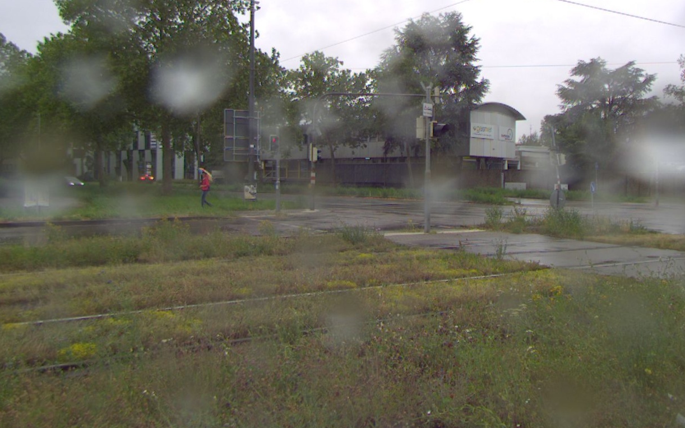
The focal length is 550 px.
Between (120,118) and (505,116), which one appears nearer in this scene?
(120,118)

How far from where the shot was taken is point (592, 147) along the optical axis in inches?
1975

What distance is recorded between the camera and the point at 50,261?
8876 millimetres

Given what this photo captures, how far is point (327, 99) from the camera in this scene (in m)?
54.6

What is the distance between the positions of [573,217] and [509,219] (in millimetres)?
1673

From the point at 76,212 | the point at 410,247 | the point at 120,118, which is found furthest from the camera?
the point at 120,118

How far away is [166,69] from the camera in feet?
121

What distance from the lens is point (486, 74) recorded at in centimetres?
5696

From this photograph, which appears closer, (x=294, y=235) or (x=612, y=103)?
(x=294, y=235)

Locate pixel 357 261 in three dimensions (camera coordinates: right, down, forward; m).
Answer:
(0.24, 0.69, 8.48)

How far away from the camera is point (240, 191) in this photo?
32.4 meters

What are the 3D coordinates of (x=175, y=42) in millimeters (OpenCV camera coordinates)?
(-9893, -9804, 32407)

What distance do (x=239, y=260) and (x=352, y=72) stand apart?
49680 millimetres

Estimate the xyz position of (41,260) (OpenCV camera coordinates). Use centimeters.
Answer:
(-472, 69, 891)

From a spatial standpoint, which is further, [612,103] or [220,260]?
[612,103]

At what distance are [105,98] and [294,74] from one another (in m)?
22.1

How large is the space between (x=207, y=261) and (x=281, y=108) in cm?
5867

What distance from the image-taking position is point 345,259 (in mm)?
9284

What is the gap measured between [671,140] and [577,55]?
79.4 meters

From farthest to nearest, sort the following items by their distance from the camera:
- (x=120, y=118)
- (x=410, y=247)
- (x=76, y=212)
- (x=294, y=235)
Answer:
(x=120, y=118) → (x=76, y=212) → (x=294, y=235) → (x=410, y=247)

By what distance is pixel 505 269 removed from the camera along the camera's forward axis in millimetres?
8220

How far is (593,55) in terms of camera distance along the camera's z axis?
75292 millimetres

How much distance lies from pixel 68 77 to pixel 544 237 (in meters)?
29.0
